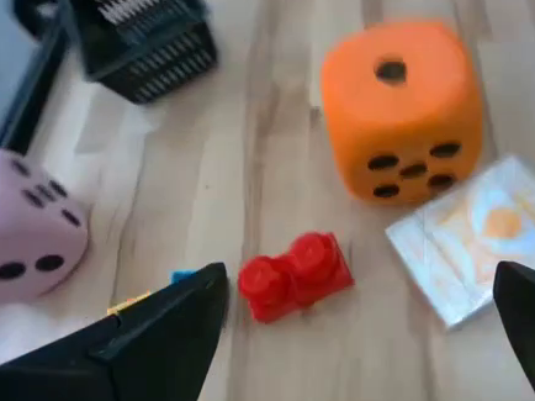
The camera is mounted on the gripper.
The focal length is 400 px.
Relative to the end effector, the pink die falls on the left.
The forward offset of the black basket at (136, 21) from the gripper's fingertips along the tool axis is 35.7 cm.
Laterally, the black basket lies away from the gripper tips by 21.1 cm to the left.
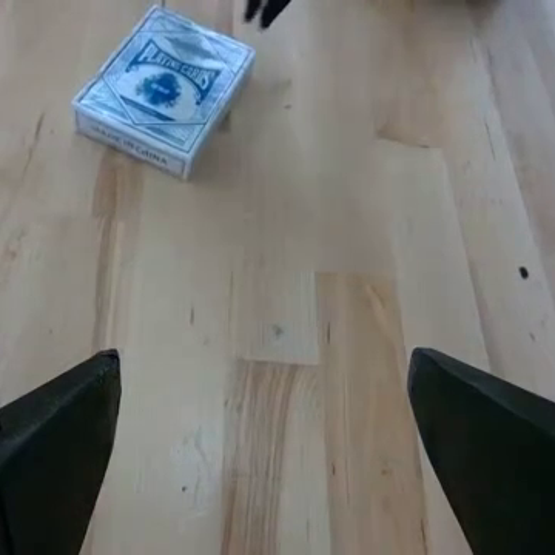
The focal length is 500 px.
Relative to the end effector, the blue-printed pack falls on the left.
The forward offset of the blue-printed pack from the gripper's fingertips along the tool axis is 16.8 cm.
